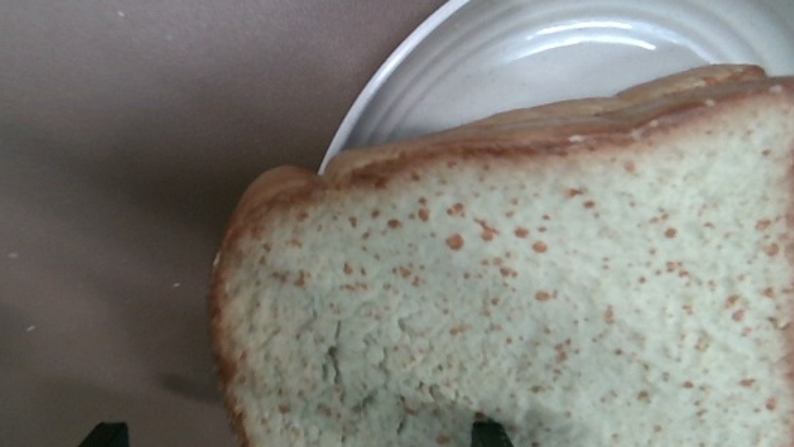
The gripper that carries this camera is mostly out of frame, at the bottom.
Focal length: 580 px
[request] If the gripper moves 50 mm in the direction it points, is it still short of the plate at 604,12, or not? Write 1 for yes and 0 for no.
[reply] 0
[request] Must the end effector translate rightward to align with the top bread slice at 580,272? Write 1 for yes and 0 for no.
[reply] 1
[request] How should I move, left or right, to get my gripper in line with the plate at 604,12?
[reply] The plate at 604,12? right.
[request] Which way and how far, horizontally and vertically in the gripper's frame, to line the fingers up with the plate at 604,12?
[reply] Shift 91 mm right and 122 mm up.
